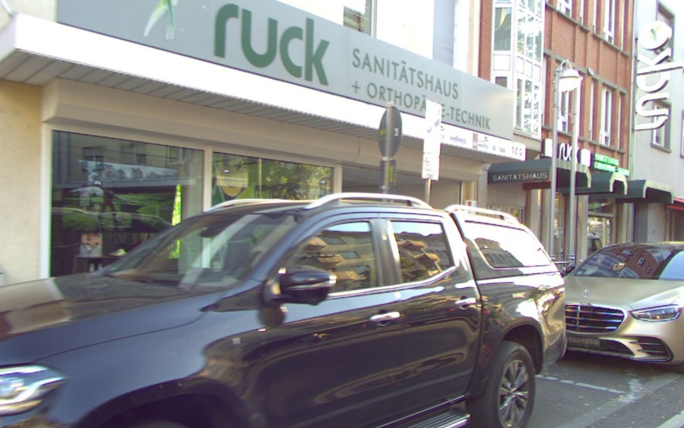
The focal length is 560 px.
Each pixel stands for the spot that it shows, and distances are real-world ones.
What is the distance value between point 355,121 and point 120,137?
10.0 ft

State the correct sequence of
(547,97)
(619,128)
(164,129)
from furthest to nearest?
(619,128) → (547,97) → (164,129)

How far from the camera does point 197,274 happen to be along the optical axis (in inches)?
125

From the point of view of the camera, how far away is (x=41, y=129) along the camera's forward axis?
5743mm

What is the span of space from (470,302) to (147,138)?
4.40 meters

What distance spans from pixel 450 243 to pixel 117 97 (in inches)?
155

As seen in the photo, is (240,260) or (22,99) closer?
(240,260)

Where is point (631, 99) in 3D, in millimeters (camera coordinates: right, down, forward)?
(8617, -3310, 18429)

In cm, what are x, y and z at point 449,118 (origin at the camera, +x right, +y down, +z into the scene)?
(165, -144, 925)

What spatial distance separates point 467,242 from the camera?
171 inches

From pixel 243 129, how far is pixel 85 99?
6.82 ft

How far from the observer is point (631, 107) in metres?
18.5

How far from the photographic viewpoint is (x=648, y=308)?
23.0ft

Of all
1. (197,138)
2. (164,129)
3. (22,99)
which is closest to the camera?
(22,99)

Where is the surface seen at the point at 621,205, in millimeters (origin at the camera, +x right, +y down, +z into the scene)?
(8398, -235, 18379)

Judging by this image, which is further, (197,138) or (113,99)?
(197,138)

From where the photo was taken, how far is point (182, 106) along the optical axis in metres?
6.50

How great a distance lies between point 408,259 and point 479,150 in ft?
22.9

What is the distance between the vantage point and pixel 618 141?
17.8 metres

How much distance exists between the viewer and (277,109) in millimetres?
7058

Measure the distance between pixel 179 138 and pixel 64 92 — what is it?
1.69 metres

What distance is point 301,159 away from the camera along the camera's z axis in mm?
8526

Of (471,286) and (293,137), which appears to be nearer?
(471,286)
